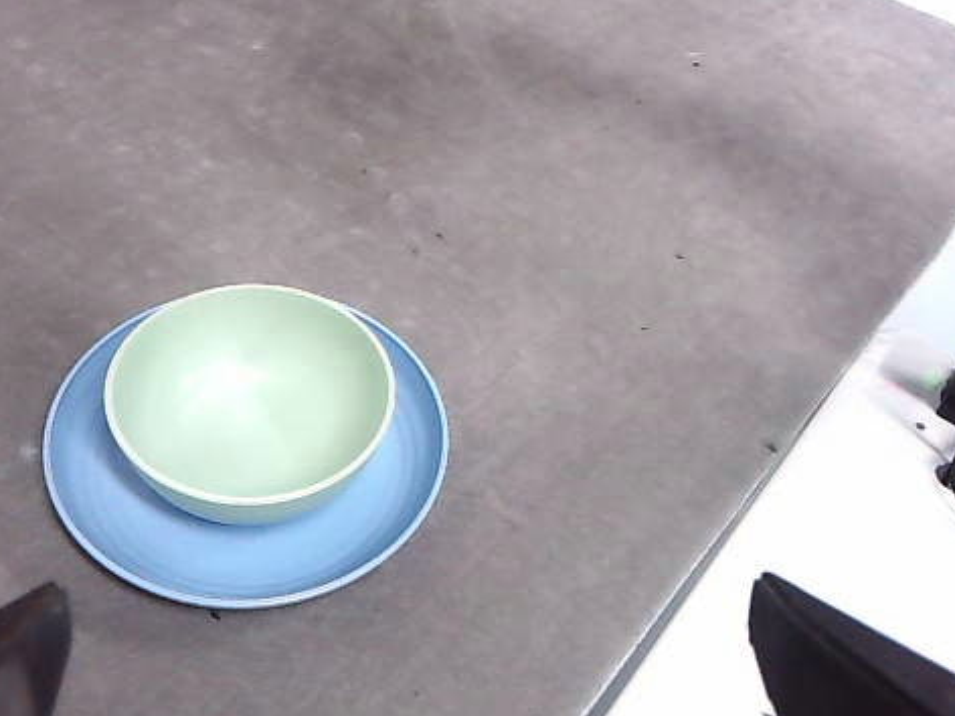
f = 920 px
Operator: lateral offset of the blue plate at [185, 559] from the gripper fingers?
a. left: 0.110 meters
b. right: 0.110 meters
Robot: a.
Operator: How far are the tips of the gripper jaws from the pale green bowl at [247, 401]?
a. 0.194 meters
b. 0.048 meters
c. 0.096 meters
d. 0.389 meters
Robot: d.
Operator: how much further forward from fingertips to the blue plate
a. 0.277 meters
b. 0.173 meters
Robot: a.
